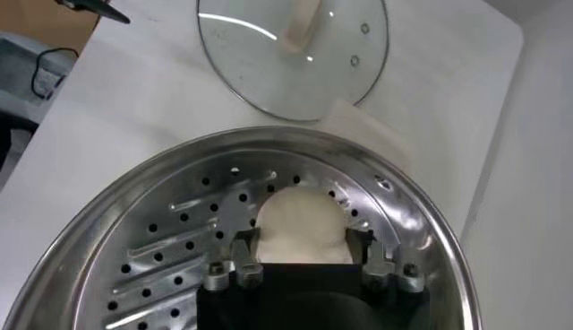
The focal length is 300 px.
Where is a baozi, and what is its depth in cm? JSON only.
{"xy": [303, 226], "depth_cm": 23.5}
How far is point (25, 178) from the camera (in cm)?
34.9
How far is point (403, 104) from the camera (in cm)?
47.0
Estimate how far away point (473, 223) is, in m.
0.480
